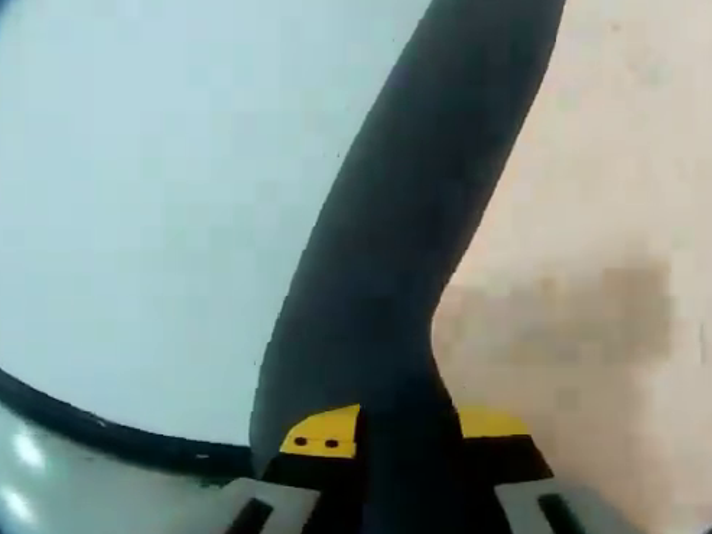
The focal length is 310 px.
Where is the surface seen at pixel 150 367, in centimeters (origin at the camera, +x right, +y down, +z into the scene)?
(-30.5, 14.0, 35.4)

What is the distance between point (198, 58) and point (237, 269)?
279mm

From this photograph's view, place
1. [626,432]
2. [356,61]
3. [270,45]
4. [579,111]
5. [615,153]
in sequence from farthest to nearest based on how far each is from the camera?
[356,61] > [270,45] > [579,111] > [615,153] > [626,432]

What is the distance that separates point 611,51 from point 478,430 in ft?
0.721

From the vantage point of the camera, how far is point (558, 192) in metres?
0.125

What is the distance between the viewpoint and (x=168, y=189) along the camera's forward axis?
1.028ft

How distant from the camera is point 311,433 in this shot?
8.9 cm

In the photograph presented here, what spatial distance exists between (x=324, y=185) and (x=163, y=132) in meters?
0.227

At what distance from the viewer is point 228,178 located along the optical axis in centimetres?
34.2

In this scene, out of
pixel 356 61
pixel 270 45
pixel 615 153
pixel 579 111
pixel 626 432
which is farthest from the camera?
pixel 356 61

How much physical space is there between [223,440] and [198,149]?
1.477 ft

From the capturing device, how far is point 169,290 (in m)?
0.346

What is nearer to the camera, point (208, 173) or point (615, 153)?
point (615, 153)

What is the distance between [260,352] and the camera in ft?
1.391

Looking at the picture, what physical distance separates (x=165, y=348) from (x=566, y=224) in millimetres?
462

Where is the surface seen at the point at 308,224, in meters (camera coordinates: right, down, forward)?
(-0.064, -0.056, 0.402)

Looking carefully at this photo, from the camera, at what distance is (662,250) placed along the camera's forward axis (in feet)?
0.241

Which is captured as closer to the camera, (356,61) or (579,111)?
(579,111)

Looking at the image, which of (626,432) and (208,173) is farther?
(208,173)

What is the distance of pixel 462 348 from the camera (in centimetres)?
15.2

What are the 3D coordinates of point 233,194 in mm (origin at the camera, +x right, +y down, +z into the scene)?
(-154, -89, 350)

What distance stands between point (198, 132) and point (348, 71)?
210 mm

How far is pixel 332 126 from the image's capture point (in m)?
0.373
